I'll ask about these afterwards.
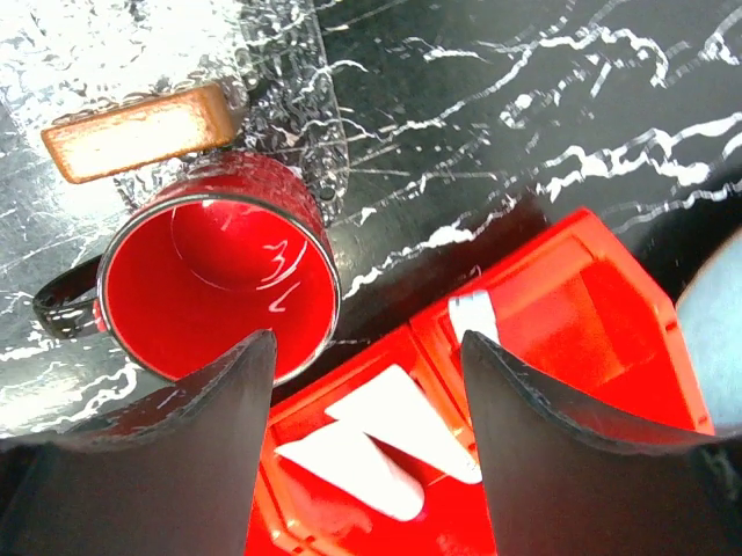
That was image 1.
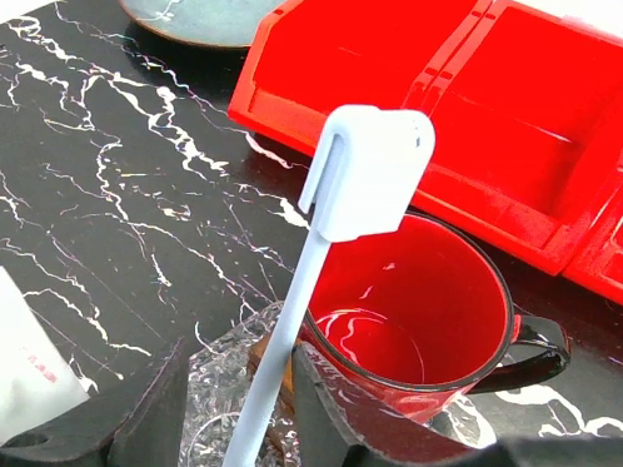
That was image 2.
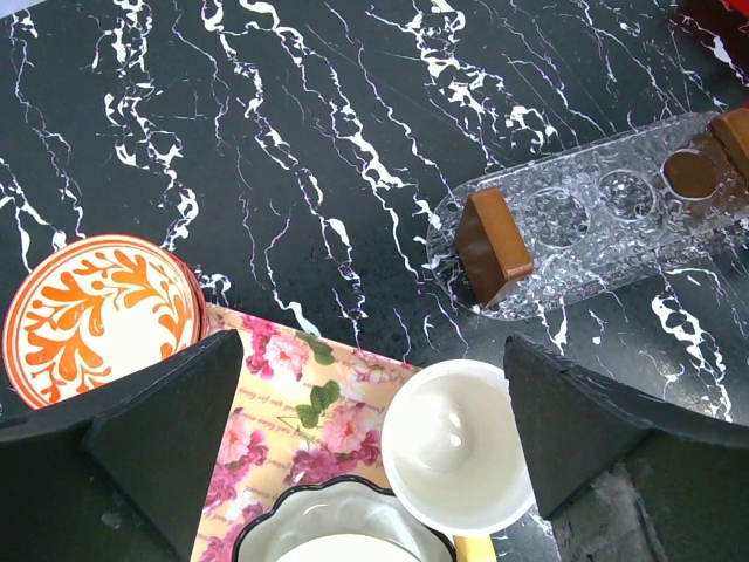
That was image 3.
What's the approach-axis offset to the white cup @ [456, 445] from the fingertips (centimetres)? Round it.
~3 centimetres.
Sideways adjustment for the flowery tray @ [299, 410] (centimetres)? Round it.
5 centimetres left.
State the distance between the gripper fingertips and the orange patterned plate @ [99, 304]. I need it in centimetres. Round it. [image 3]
~25 centimetres.
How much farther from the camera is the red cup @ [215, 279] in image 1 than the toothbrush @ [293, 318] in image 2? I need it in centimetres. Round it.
9 centimetres.
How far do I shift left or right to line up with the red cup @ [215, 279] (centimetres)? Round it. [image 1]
8 centimetres left.
